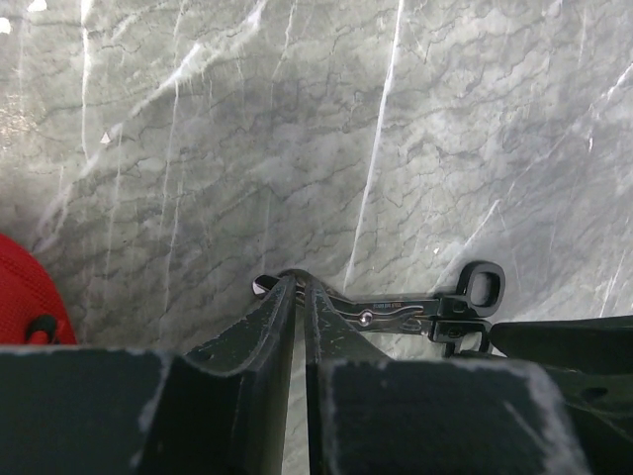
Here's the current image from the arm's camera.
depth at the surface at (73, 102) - 112 mm
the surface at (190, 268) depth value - 138 mm
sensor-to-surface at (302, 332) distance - 91 mm
